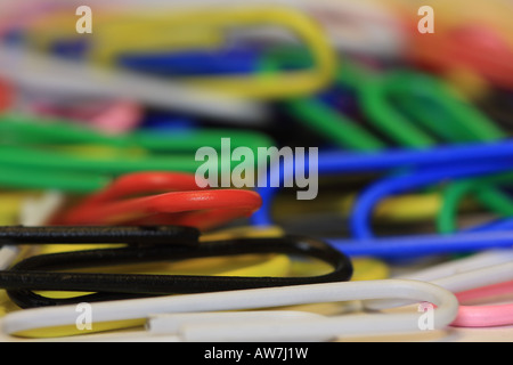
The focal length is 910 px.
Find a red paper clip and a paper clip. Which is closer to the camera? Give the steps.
Red paper clip: at (162, 204), depth ≈ 6.2 cm
Paper clip: at (212, 37), depth ≈ 8.7 cm
Depths: 6.2 < 8.7
Answer: red paper clip
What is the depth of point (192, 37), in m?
0.087
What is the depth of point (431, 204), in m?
0.077
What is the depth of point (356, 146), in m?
0.083
